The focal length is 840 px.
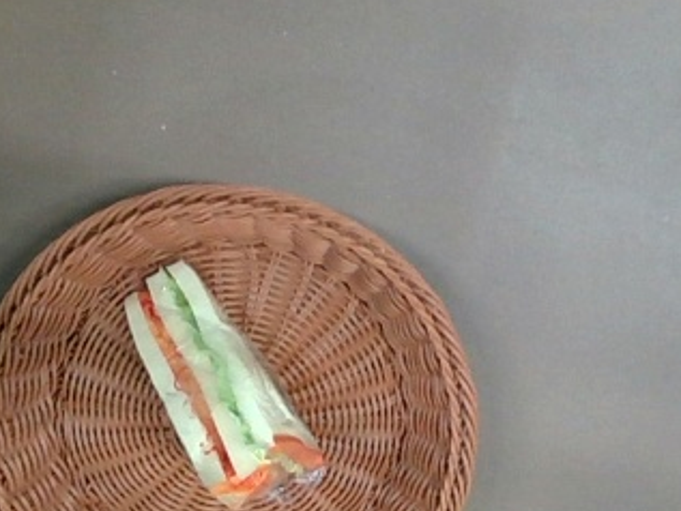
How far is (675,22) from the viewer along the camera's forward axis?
518 millimetres

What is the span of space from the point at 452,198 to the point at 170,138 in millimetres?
176

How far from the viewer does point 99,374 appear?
0.505m

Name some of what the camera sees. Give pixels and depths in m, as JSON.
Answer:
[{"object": "basket", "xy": [65, 490], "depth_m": 0.497}]

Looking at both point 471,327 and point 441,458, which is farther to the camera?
point 471,327

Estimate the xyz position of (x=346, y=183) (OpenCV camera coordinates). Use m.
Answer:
(0.004, -0.044, 0.518)

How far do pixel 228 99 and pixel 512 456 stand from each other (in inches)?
11.48

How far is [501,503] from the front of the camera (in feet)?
1.796

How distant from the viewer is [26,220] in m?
0.510

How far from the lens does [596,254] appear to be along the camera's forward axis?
0.532 meters

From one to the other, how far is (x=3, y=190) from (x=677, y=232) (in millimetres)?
421

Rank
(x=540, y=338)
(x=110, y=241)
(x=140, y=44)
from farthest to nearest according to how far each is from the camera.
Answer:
(x=540, y=338), (x=140, y=44), (x=110, y=241)

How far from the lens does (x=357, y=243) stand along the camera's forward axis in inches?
18.86

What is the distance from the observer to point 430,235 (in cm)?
52.5

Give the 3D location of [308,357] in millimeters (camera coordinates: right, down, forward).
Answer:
(-20, 63, 512)

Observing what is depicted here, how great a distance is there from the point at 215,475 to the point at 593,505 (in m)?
0.261

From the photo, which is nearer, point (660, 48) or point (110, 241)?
point (110, 241)

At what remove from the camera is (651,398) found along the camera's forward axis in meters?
0.545
